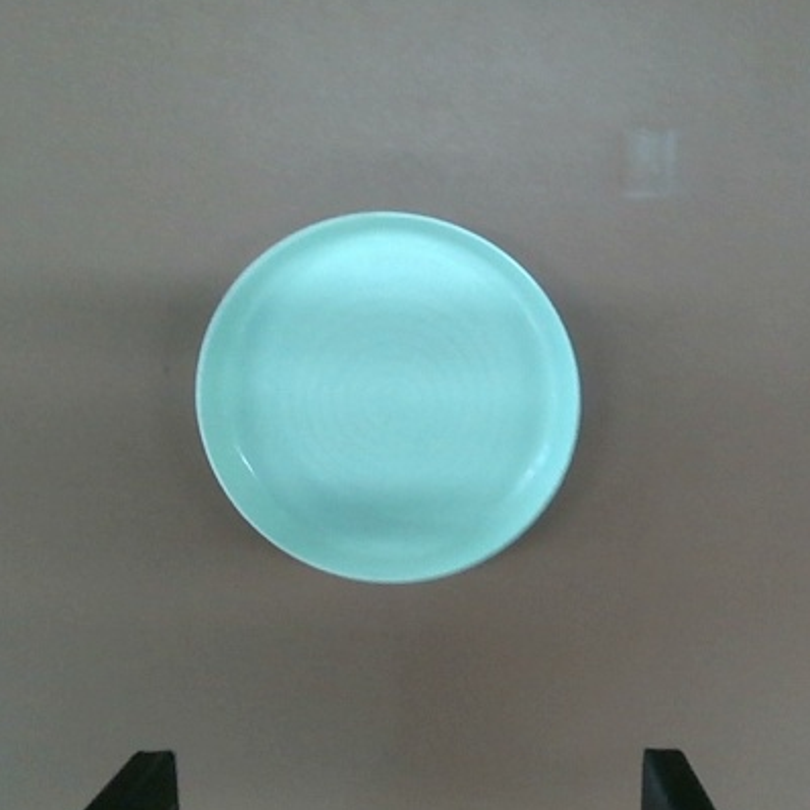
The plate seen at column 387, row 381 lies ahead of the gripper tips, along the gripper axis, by 24 centimeters.
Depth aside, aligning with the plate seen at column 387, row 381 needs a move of 3 centimeters to the left and 9 centimeters up.
